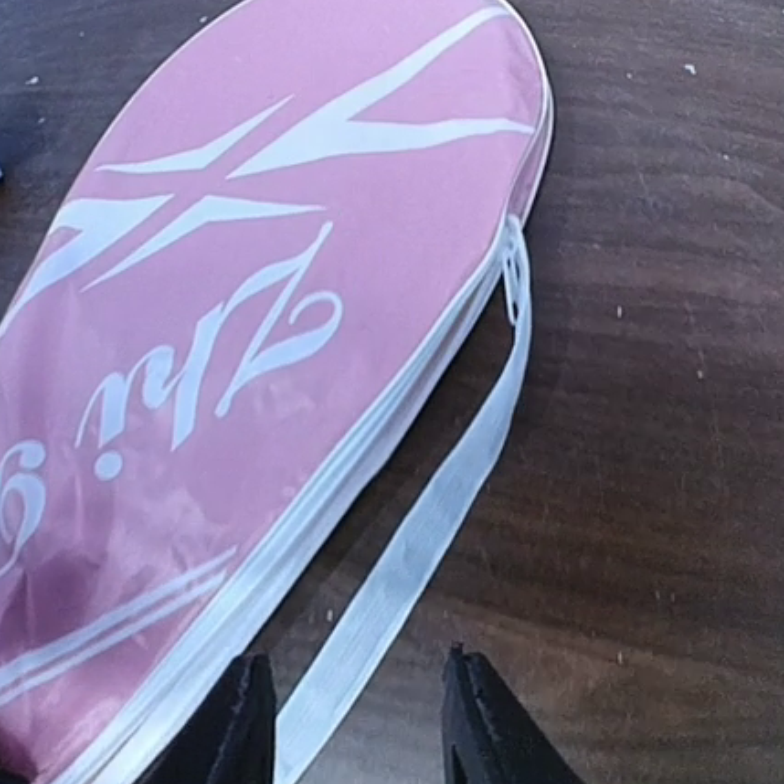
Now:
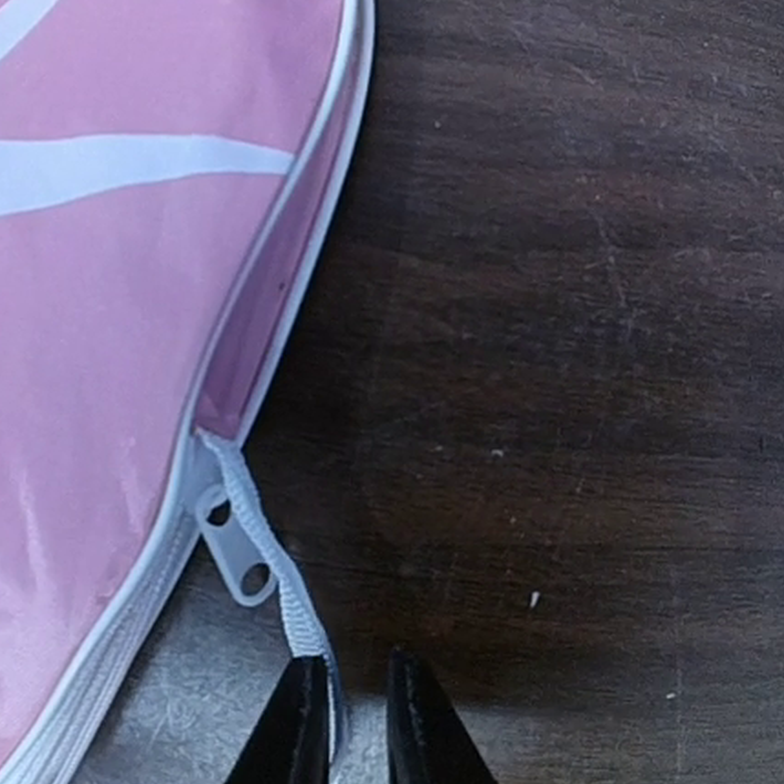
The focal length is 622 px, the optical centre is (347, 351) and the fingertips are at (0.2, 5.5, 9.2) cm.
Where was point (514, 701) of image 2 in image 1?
[613, 366]
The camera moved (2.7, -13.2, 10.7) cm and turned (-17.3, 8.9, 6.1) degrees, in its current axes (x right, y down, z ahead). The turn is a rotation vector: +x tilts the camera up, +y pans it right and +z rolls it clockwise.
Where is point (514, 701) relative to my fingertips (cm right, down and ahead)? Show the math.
Same point in image 1: (613, 366)
Lens distortion: too large to triangulate
Depth ≈ 10.1 cm
Right of the camera ≈ 3.1 cm
Down from the camera ≈ 6.6 cm
Offset = (right, down, depth) - fingertips = (3.1, 6.6, 10.1) - (0.2, 5.5, 9.2) = (2.9, 1.1, 0.9) cm
Between the fingers? maybe
